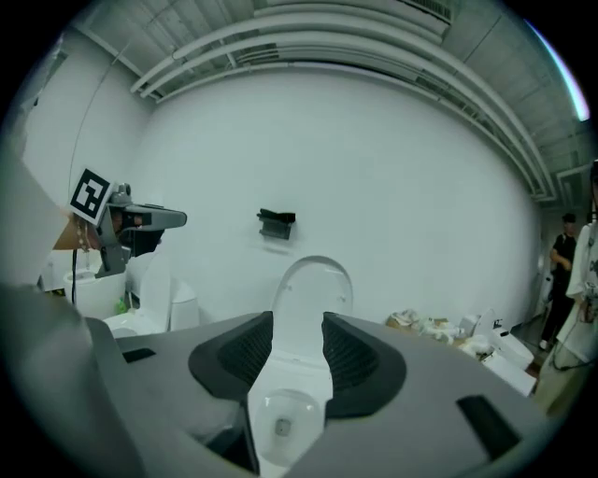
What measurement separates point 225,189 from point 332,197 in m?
0.707

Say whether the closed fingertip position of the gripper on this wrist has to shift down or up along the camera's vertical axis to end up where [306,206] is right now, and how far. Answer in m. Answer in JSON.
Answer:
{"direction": "up", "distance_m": 0.254}

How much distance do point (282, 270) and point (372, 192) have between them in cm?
72.0

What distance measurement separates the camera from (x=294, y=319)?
61.1 cm

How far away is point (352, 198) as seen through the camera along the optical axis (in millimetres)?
790

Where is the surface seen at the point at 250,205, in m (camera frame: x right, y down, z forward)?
(-0.300, -0.220, 0.849)

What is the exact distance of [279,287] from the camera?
0.622 metres

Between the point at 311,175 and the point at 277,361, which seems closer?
the point at 277,361

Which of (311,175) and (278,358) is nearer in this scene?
(278,358)

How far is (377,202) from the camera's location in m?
0.774

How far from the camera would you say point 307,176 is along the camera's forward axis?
0.817 meters

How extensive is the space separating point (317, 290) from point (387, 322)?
1.991ft

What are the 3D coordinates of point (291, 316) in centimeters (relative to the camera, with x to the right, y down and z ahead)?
(-3.4, 35.8, 61.3)

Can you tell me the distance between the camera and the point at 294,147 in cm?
82.6

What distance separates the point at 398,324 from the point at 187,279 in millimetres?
1478

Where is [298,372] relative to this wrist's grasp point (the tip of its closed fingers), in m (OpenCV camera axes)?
(0.008, 0.550, 0.400)

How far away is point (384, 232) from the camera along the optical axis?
770mm

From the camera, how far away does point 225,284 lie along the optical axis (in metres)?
0.855

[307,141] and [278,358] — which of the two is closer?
[278,358]

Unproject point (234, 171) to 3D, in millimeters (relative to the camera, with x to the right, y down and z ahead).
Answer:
(-443, -480, 865)

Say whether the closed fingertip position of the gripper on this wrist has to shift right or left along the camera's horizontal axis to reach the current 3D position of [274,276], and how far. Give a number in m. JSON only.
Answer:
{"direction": "left", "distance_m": 0.138}

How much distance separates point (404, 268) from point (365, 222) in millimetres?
387

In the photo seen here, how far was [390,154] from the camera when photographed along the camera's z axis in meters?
0.764

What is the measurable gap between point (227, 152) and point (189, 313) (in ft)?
3.549

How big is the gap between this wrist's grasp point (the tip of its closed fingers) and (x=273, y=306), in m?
0.571
